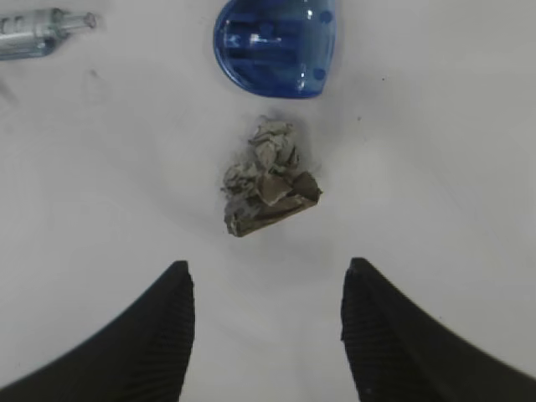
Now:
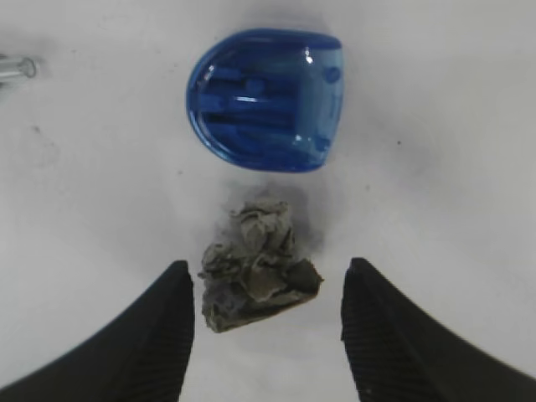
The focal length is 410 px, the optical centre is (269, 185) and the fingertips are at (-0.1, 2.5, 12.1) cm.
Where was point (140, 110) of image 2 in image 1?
[175, 56]
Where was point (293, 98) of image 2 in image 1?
[296, 37]
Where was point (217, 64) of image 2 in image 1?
[237, 10]
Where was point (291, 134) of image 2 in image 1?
[294, 67]
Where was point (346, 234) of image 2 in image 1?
[341, 160]
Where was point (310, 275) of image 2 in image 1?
[311, 185]
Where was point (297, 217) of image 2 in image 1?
[302, 145]
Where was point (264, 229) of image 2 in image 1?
[274, 147]
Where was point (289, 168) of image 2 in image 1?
[294, 95]
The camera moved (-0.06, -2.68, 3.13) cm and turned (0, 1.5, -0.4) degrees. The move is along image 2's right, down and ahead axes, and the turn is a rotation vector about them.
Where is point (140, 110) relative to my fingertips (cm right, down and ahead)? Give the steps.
In image 1: (175, 56)
Lens distortion: small
Corrected for the turn = (175, 56) rotated by (0, -1.5, 0.4) degrees = (165, 54)
Parallax in y = 54 - 110 = -56 px
Pixels from centre = 54 - 185 = -131 px
Depth = (focal length × move down - pixels from centre × move ahead) / parallax = (410 × (-2.68) - (-131) × 3.13) / (-56) = (-1098.8 - (-410.03)) / (-56) = -688.77 / (-56) = 12.3 cm
Right of the camera = (x - centre x) × depth / focal length = (140 - 269) × 12.3 / 410 = -3.9 cm
Down from the camera = (y - centre y) × depth / focal length = (110 - 185) × 12.3 / 410 = -2.2 cm
From the fingertips = (right, down, depth) - fingertips = (-3.9, -2.2, 12.3) - (-0.1, 2.5, 12.1) = (-3.8, -4.7, 0.2) cm
If I closed now, would that point be between the fingertips? no
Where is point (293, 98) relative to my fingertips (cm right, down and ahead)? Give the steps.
In image 1: (296, 37)
Lens distortion: small
Corrected for the turn = (296, 37) rotated by (0, -1.5, 0.4) degrees = (286, 37)
Parallax in y = 37 - 98 = -61 px
Pixels from centre = 37 - 185 = -148 px
Depth = (focal length × move down - pixels from centre × move ahead) / parallax = (410 × (-2.68) - (-148) × 3.13) / (-61) = (-1098.8 - (-463.24)) / (-61) = -635.56 / (-61) = 10.4 cm
Right of the camera = (x - centre x) × depth / focal length = (293 - 269) × 10.4 / 410 = 0.6 cm
Down from the camera = (y - centre y) × depth / focal length = (98 - 185) × 10.4 / 410 = -2.2 cm
From the fingertips = (right, down, depth) - fingertips = (0.6, -2.2, 10.4) - (-0.1, 2.5, 12.1) = (0.7, -4.7, -1.7) cm
If I closed now, would that point be between the fingertips? no
